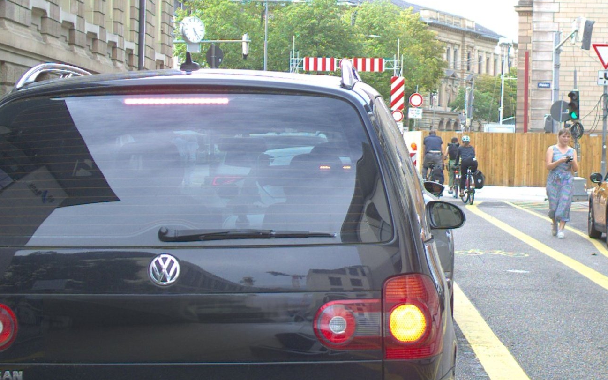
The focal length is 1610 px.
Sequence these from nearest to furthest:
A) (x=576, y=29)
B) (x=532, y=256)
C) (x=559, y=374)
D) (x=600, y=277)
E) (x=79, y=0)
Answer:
(x=559, y=374)
(x=600, y=277)
(x=532, y=256)
(x=79, y=0)
(x=576, y=29)

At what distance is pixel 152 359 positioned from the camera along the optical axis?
473 centimetres

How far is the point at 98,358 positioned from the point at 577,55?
199ft

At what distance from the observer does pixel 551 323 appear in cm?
1362

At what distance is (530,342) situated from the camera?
1216 cm

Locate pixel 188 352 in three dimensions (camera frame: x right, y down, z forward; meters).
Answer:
(-0.34, 0.47, 4.72)

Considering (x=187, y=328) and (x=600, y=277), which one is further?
(x=600, y=277)

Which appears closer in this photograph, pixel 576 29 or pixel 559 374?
pixel 559 374

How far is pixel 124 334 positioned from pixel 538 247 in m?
18.9

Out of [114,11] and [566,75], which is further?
[566,75]

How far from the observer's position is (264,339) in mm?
4568

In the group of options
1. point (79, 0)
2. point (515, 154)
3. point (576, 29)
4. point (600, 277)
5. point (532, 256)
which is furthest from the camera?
point (576, 29)

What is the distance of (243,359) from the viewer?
4.76 metres

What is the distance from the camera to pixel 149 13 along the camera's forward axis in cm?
4648

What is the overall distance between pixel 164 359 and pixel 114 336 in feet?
0.53

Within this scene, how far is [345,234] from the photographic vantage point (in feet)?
15.6

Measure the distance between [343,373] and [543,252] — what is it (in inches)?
696

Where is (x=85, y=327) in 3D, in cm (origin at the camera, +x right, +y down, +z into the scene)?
(-63, 39, 464)

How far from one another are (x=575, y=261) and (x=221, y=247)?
550 inches

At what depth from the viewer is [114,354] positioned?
4.74 m

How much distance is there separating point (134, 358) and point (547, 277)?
1375cm

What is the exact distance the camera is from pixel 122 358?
474 centimetres

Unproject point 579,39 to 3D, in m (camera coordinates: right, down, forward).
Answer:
(11.02, -5.99, 63.94)
